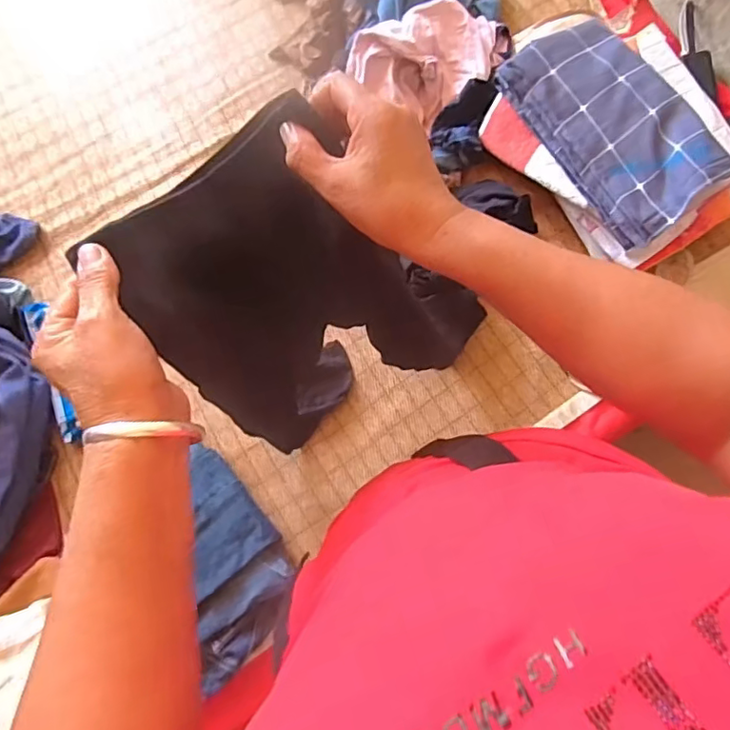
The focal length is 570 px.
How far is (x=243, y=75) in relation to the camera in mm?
1126

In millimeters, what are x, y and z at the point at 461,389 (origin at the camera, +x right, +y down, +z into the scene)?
(167, 37, 965)

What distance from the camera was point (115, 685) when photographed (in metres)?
0.300

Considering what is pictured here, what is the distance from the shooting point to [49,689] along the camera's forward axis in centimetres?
29.6

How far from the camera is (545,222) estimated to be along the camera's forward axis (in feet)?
3.028

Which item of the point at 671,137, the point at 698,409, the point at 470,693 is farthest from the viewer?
the point at 671,137

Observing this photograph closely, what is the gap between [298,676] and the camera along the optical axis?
10.56 inches

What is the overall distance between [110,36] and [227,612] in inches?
43.41

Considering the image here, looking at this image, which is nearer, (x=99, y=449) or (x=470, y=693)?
(x=470, y=693)

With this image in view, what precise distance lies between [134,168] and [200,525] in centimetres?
66.5

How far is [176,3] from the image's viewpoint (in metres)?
1.178

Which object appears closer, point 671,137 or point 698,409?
point 698,409

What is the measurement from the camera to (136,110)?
3.719 ft

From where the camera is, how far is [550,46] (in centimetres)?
80.4

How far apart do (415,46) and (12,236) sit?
2.521 ft

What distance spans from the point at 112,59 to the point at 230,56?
0.232 metres

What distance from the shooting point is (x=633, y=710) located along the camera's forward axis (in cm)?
16.5

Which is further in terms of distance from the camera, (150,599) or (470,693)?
(150,599)

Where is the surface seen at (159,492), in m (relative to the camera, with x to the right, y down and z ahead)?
(-0.109, 0.067, 0.340)

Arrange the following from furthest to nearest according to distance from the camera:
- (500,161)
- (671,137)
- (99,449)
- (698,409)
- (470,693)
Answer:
(500,161) > (671,137) > (99,449) > (698,409) > (470,693)

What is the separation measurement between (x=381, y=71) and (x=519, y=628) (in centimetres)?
93.2

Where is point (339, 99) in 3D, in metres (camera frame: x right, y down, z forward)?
(-0.015, -0.168, 0.349)

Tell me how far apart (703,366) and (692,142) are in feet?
2.212
